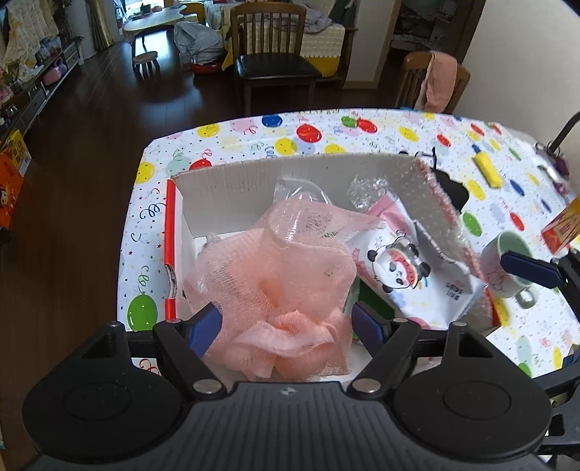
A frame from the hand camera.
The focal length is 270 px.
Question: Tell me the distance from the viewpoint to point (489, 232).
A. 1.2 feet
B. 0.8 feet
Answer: A.

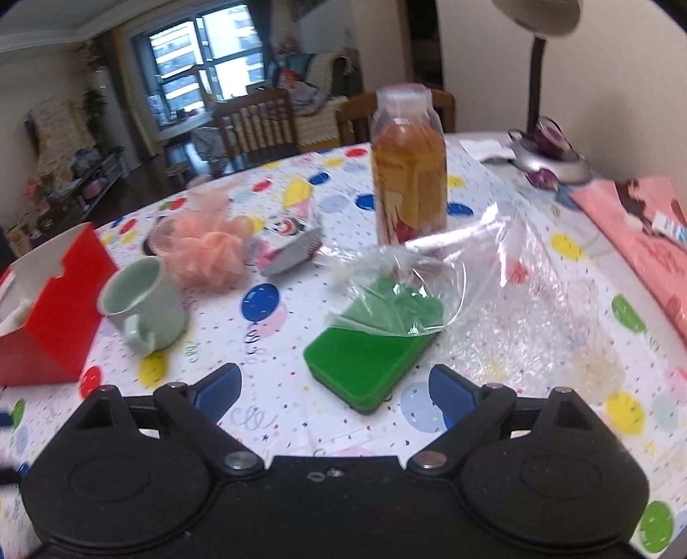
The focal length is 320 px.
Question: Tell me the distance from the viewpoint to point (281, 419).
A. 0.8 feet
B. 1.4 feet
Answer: A.

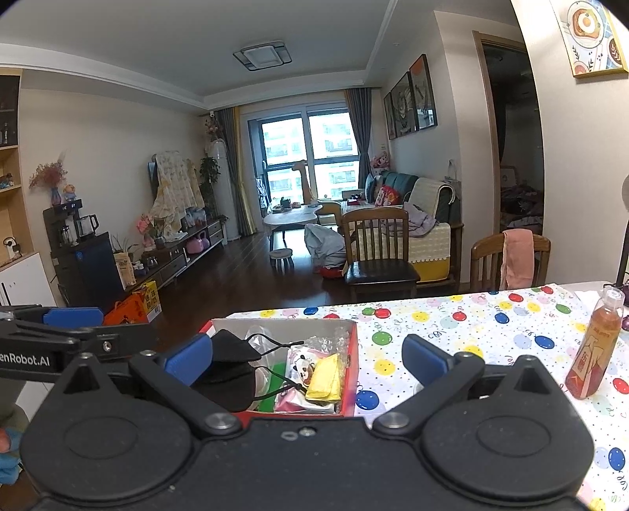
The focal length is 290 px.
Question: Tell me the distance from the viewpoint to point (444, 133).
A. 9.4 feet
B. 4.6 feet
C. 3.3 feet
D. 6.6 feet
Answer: D.

